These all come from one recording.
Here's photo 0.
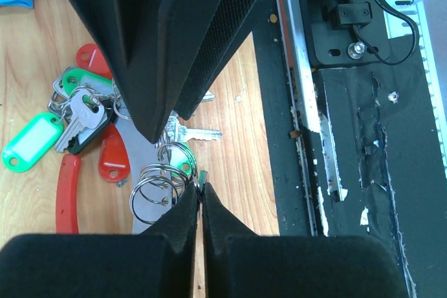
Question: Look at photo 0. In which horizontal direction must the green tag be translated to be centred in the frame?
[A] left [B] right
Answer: [B]

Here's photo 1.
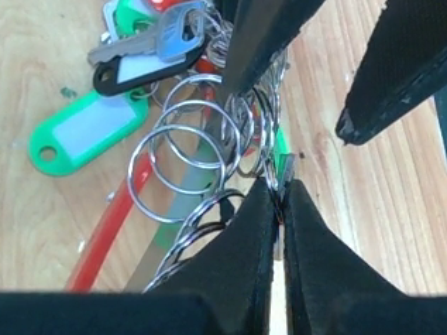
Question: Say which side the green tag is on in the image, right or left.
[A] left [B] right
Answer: [A]

